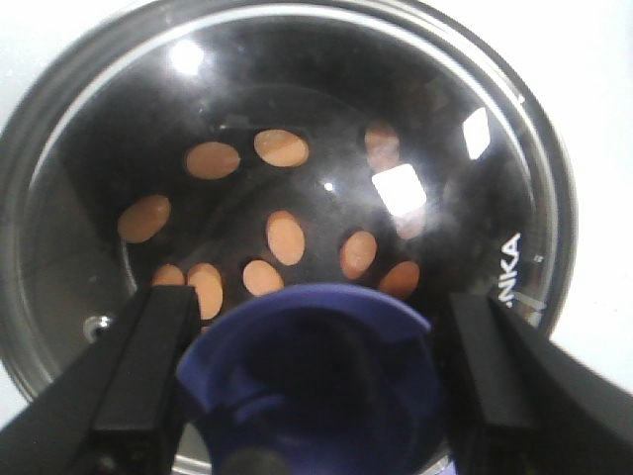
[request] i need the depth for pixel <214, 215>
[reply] 22.6 cm
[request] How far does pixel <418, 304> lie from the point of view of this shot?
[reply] 23.0 cm
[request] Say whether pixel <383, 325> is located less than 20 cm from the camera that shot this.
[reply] Yep
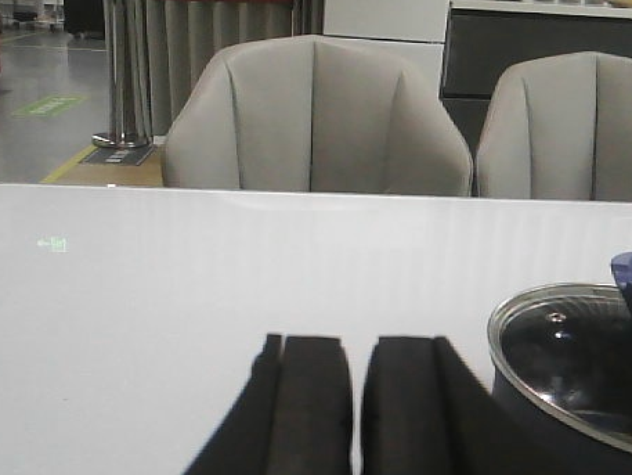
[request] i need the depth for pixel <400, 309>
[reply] 58.5 cm
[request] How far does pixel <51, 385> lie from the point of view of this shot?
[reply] 46.7 cm
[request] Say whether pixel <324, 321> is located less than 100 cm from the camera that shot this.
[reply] Yep
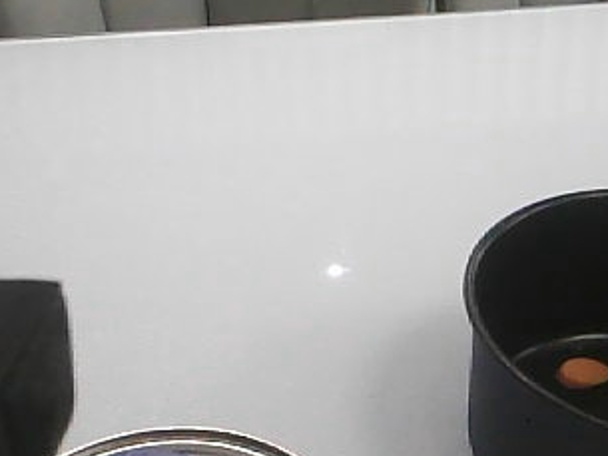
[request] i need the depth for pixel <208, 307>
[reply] 54.6 cm
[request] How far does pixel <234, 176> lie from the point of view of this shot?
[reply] 66.4 cm
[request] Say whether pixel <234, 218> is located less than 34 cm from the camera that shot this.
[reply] Nope
